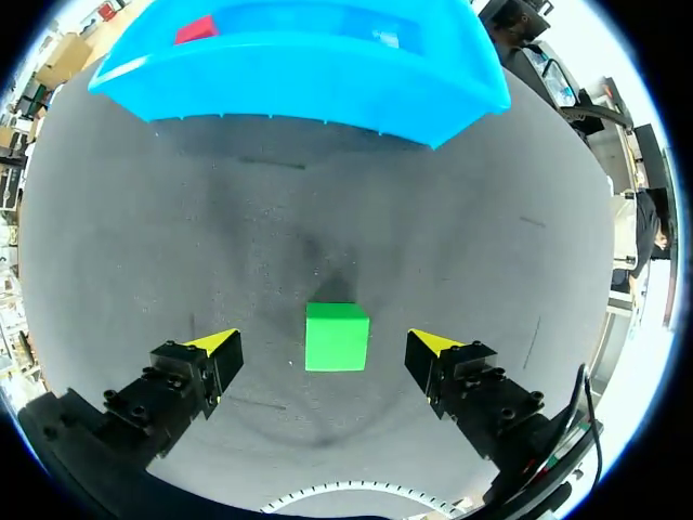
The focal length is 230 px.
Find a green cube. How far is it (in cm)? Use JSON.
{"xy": [337, 337], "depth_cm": 9.7}
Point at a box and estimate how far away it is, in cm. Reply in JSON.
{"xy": [326, 76], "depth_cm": 7.7}
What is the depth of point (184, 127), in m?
0.111
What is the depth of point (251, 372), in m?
0.123
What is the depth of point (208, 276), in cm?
11.9
